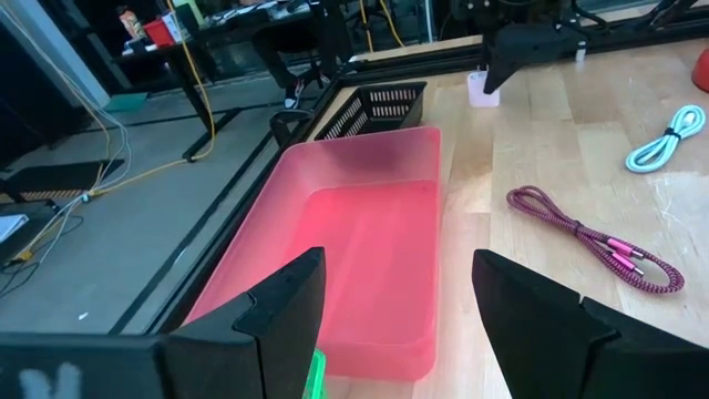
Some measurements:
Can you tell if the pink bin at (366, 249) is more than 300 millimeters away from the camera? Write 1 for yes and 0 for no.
1
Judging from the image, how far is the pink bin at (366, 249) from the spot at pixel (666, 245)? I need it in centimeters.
25.5 centimeters
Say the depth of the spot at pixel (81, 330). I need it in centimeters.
157.7 centimeters
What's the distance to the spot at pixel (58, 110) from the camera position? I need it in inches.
141.7 inches
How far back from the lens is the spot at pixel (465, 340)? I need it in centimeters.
27.2 centimeters
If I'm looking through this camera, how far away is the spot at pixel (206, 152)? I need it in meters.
2.620 meters
